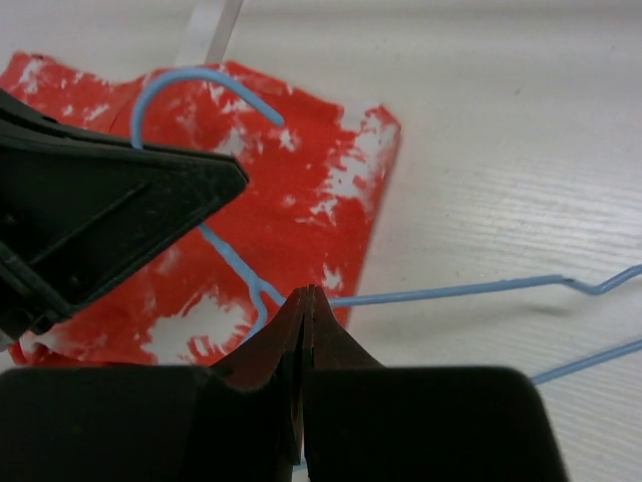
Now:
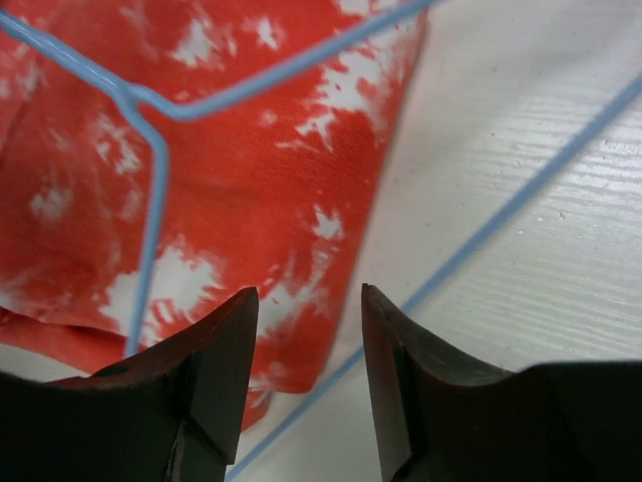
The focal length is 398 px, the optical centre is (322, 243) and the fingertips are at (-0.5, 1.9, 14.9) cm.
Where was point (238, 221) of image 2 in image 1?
[264, 276]
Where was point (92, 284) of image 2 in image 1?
[128, 327]
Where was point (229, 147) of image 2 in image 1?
[258, 221]
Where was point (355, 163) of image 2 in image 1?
[351, 234]
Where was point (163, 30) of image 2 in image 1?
[207, 133]
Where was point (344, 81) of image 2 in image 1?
[344, 177]
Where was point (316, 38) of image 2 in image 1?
[323, 145]
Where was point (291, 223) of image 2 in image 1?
[305, 277]
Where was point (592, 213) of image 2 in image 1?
[515, 271]
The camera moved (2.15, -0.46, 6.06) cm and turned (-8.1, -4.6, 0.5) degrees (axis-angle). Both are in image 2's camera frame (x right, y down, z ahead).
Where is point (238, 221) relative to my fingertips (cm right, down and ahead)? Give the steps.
Same point in image 1: (264, 276)
Lens distortion: small
Without the rotation = (264, 276) rotated by (8.1, 4.6, -0.5) degrees = (296, 220)
Disparity in x = 296 - 238 = 58 px
Pixels from centre = 296 - 322 = -26 px
Depth = (focal length · move right - pixels from centre · move ahead) / disparity = (398 · 2.15 - (-26) · 6.06) / 58 = (855.7 - (-157.56)) / 58 = 1013.26 / 58 = 17.5 cm
Right of the camera = (x - centre x) · depth / focal length = (238 - 322) · 17.5 / 398 = -3.7 cm
Down from the camera = (y - centre y) · depth / focal length = (221 - 243) · 17.5 / 398 = -1.0 cm
From the fingertips = (right, down, depth) - fingertips = (-3.7, -1.0, 17.5) - (-0.5, 1.9, 14.9) = (-3.2, -2.9, 2.6) cm
If I closed now, would that point be between the fingertips? no
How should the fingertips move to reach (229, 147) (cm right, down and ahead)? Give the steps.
Same point in image 1: (258, 221)
Lens distortion: small
Without the rotation = (258, 221) rotated by (8.1, 4.6, -0.5) degrees = (289, 165)
Disparity in x = 289 - 229 = 60 px
Pixels from centre = 289 - 322 = -33 px
Depth = (focal length · move right - pixels from centre · move ahead) / disparity = (398 · 2.15 - (-33) · 6.06) / 60 = (855.7 - (-199.98)) / 60 = 1055.68 / 60 = 17.6 cm
Right of the camera = (x - centre x) · depth / focal length = (229 - 322) · 17.6 / 398 = -4.1 cm
Down from the camera = (y - centre y) · depth / focal length = (147 - 243) · 17.6 / 398 = -4.2 cm
From the fingertips = (right, down, depth) - fingertips = (-4.1, -4.2, 17.6) - (-0.5, 1.9, 14.9) = (-3.6, -6.1, 2.7) cm
If I closed now, would that point be between the fingertips? no
